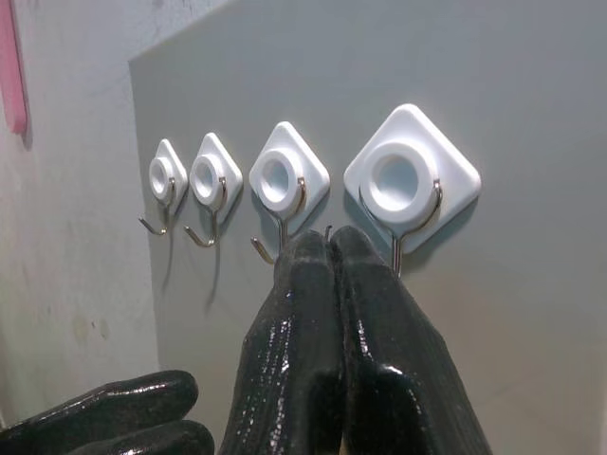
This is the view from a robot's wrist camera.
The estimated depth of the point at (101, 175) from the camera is 38.7 cm.
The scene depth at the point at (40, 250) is 63.2 cm.
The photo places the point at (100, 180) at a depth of 39.1 cm.
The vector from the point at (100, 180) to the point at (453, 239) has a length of 36.9 cm.
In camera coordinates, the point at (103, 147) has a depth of 37.3 cm.
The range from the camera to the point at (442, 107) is 13.2 cm.
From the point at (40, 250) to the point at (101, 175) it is 34.9 cm.
